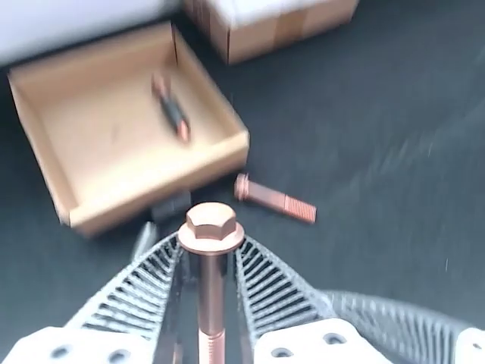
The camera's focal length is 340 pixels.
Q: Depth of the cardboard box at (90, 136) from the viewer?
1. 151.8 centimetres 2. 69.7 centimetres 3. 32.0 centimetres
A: 3
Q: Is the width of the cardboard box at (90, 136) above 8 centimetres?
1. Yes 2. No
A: 1
